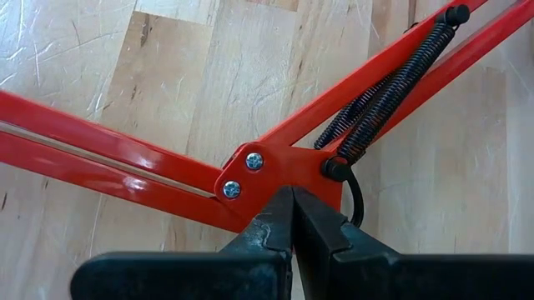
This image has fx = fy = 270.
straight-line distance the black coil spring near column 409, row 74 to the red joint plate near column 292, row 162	2.3 inches
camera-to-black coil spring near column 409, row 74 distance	4.3 inches
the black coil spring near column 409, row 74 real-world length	2.7 inches
